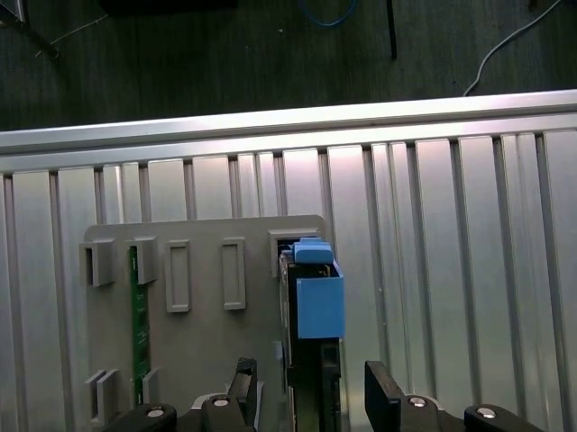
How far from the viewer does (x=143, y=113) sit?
1139mm

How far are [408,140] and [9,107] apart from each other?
132.5cm

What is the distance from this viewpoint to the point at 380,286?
1.043 feet

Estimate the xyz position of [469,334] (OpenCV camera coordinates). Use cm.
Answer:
(16.2, 10.2, 31.7)

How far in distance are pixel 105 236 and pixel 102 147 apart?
80 mm

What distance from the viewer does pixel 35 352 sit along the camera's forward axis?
0.305m

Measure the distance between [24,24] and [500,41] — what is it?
147.6cm

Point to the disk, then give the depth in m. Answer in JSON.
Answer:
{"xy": [316, 301], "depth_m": 0.154}

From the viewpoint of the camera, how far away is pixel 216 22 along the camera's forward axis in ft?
3.796

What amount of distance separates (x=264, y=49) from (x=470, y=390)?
3.706 ft

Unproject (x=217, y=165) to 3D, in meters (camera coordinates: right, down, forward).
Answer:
(-0.063, -0.049, 0.314)

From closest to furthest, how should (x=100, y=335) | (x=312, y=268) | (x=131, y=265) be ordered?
(x=312, y=268), (x=131, y=265), (x=100, y=335)

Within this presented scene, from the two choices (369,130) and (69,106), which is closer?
(369,130)

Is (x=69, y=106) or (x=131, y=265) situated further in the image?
(x=69, y=106)

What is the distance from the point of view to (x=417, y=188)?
32.1 centimetres

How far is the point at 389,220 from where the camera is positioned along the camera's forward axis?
12.49 inches

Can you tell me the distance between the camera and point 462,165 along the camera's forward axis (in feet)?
1.049

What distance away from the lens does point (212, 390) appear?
0.989 ft
